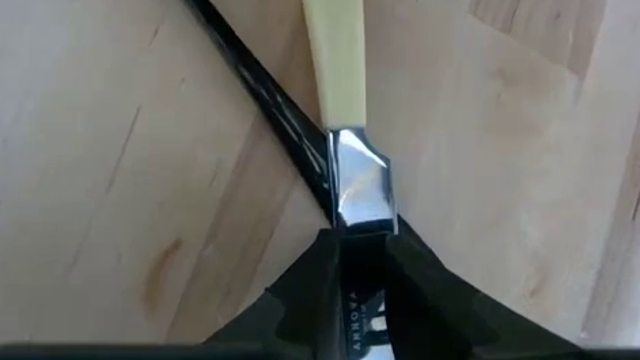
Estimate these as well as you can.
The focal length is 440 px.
1. Fingertips: closer than 0.07 meters to the cream-handled knife seen at column 334, row 52? Yes or no?
yes
